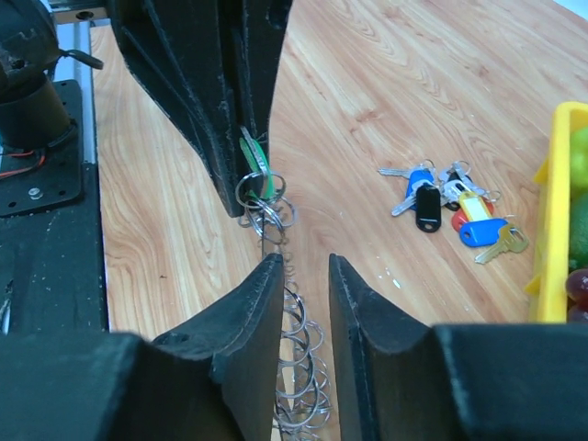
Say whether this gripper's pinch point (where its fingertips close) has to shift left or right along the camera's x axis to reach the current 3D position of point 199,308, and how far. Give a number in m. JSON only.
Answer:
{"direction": "left", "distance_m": 0.069}

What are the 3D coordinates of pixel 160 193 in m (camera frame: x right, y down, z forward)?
(-0.122, -0.025, 0.367)

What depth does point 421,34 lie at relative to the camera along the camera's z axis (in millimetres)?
549

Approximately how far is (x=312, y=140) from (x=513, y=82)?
0.274 m

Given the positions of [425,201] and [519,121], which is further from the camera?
[519,121]

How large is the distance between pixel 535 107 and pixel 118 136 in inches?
18.30

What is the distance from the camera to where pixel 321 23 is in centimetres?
56.9

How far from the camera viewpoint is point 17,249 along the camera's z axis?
325mm

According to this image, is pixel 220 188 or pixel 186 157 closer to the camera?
pixel 220 188

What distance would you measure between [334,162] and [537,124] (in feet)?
0.772

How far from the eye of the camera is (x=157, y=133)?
419mm

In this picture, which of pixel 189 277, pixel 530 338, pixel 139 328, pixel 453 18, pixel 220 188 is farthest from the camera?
pixel 453 18

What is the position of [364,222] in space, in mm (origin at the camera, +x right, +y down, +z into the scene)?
(61, 2, 341)

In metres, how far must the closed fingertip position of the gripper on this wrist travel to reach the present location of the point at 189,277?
0.182

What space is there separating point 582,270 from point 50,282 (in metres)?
0.361

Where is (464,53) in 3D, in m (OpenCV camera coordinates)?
(0.229, -0.223, 0.515)

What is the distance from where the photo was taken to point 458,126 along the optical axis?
42.2 centimetres

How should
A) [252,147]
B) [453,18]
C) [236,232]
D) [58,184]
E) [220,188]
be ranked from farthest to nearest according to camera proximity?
[453,18], [58,184], [236,232], [220,188], [252,147]

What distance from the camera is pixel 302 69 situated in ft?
1.623

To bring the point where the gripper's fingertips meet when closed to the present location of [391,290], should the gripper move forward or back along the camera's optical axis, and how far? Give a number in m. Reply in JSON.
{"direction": "forward", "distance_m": 0.150}

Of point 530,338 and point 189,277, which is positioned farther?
point 189,277

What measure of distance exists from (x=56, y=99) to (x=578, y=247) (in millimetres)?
456

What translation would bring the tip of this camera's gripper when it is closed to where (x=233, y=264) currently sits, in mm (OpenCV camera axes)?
(-48, 18, 168)

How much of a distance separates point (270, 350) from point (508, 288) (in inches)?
9.97

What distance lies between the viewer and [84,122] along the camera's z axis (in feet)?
1.412

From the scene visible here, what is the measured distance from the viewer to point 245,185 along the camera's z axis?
149 mm

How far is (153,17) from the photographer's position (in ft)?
0.342
